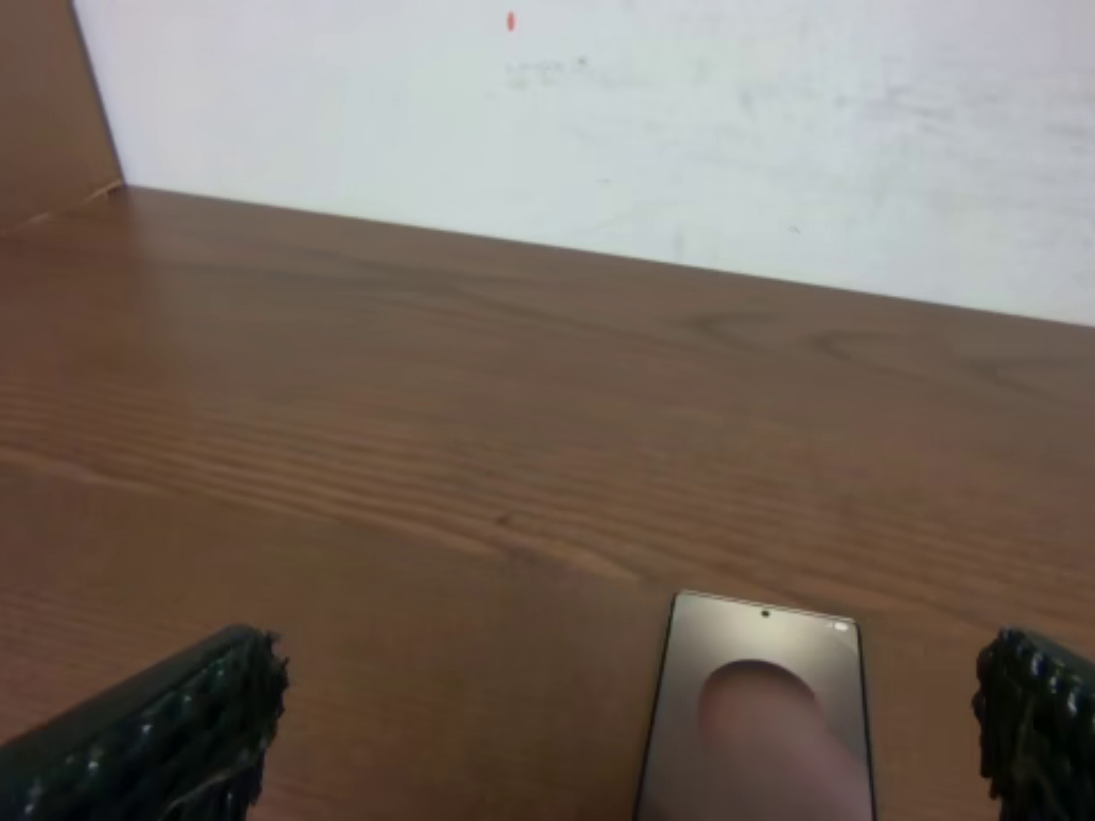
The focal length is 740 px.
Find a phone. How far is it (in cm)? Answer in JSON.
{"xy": [756, 756], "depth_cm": 25.4}
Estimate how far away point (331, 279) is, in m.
0.53
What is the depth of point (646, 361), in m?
0.48
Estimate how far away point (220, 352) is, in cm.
44.0
